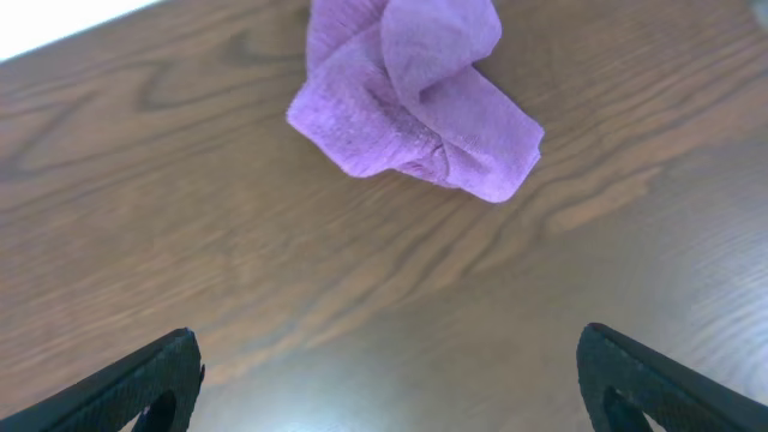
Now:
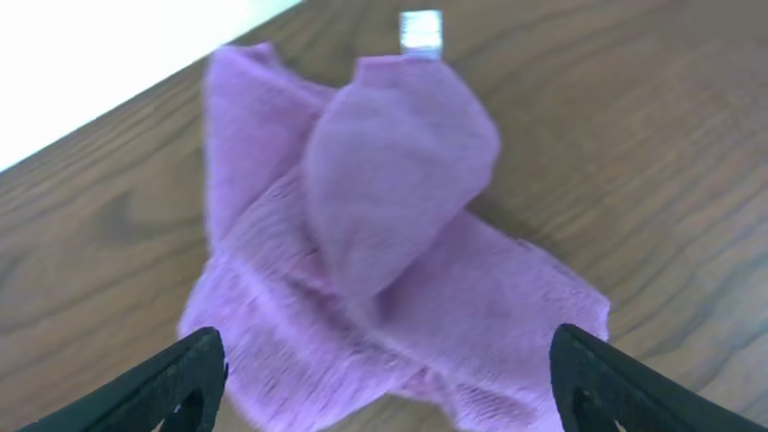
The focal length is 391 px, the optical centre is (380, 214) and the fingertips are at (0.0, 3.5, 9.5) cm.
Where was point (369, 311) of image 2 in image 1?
[415, 97]
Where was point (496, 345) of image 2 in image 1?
[478, 132]
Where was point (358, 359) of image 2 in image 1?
[399, 135]
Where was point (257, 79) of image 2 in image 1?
out of view
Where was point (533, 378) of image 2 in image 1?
[492, 157]
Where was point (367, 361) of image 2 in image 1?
[403, 138]
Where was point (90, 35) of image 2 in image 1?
out of view
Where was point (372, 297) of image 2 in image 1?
[418, 91]
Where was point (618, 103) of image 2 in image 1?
[585, 29]
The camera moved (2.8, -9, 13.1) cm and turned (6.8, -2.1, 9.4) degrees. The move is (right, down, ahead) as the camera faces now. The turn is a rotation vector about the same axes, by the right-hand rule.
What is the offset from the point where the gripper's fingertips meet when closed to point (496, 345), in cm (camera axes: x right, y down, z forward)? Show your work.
In image 1: (478, 132)
Lens distortion: small
Corrected for the turn = (478, 132) rotated by (-6.8, 2.1, -9.4) degrees = (480, 163)
Shift in y = 163 - 345 = -182 px
Pixels from centre = 163 - 214 = -51 px
Depth = (focal length * move down - pixels from centre * move ahead) / shift = (391 * (-9) - (-51) * 13.1) / (-182) = (-3519 - (-668.1)) / (-182) = -2850.9 / (-182) = 15.7 cm
Right of the camera = (x - centre x) * depth / focal length = (496 - 380) * 15.7 / 391 = 4.7 cm
Down from the camera = (y - centre y) * depth / focal length = (345 - 214) * 15.7 / 391 = 5.3 cm
From the fingertips = (right, down, depth) - fingertips = (4.7, 5.3, 15.7) - (0.0, 3.5, 9.5) = (4.7, 1.8, 6.2) cm
Between the fingers? no
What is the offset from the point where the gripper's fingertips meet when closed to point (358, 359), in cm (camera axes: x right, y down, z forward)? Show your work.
In image 1: (399, 135)
Lens distortion: small
Corrected for the turn = (399, 135) rotated by (-6.8, 2.1, -9.4) degrees = (404, 179)
Shift in y = 179 - 359 = -180 px
Pixels from centre = 179 - 214 = -35 px
Depth = (focal length * move down - pixels from centre * move ahead) / shift = (391 * (-9) - (-35) * 13.1) / (-180) = (-3519 - (-458.5)) / (-180) = -3060.5 / (-180) = 17.0 cm
Right of the camera = (x - centre x) * depth / focal length = (358 - 380) * 17.0 / 391 = -1.0 cm
Down from the camera = (y - centre y) * depth / focal length = (359 - 214) * 17.0 / 391 = 6.3 cm
From the fingertips = (right, down, depth) - fingertips = (-1.0, 6.3, 17.0) - (0.0, 3.5, 9.5) = (-1.0, 2.8, 7.5) cm
Between the fingers? no
